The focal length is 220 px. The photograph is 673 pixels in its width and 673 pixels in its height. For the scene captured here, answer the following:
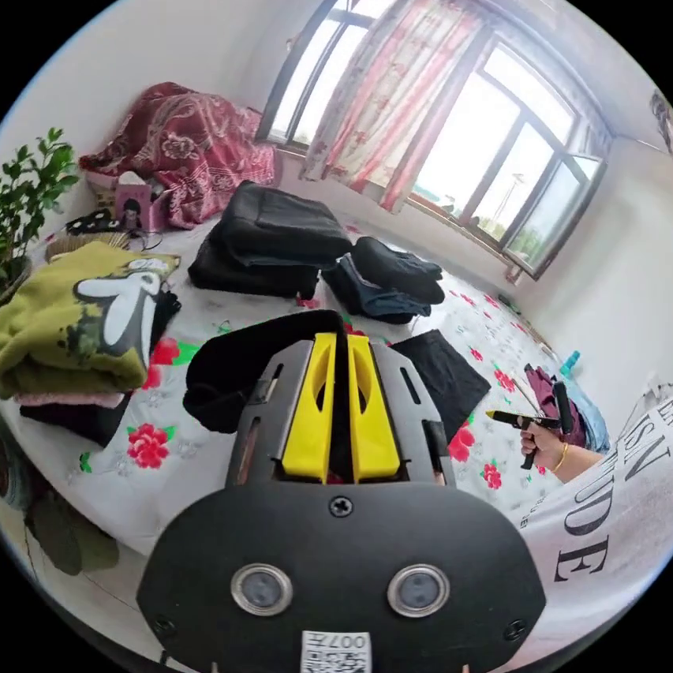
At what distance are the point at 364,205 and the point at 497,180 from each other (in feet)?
4.567

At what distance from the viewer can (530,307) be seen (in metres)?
1.726

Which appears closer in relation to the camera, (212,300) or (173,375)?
(173,375)

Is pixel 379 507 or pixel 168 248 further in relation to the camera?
pixel 168 248

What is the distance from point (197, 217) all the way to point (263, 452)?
1029 mm

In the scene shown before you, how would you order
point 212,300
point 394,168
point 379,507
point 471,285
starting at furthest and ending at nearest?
point 471,285 > point 394,168 > point 212,300 > point 379,507

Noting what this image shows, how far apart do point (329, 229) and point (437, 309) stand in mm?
696

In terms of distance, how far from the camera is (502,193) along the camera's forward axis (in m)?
1.520

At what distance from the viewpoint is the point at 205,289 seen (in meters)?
0.518

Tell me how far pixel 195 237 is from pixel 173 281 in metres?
0.315

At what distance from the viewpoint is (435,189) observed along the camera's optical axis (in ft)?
5.256

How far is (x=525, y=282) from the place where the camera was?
1783 mm

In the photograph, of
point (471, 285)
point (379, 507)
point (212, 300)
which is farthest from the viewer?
point (471, 285)

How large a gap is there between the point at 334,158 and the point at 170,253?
4.503 ft

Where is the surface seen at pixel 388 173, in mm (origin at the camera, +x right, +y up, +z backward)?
(378, 1215, -1369)

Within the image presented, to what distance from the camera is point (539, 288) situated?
1.621m

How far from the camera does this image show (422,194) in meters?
1.640

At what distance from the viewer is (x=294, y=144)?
140.1cm

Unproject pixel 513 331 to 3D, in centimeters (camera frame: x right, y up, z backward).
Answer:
(130.3, 3.3, -132.3)

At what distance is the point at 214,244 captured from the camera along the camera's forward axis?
51.1 centimetres

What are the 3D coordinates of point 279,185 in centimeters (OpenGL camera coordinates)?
(-44.5, 115.3, -143.8)

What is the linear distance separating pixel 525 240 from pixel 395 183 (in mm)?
1451

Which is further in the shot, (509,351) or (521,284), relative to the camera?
(521,284)
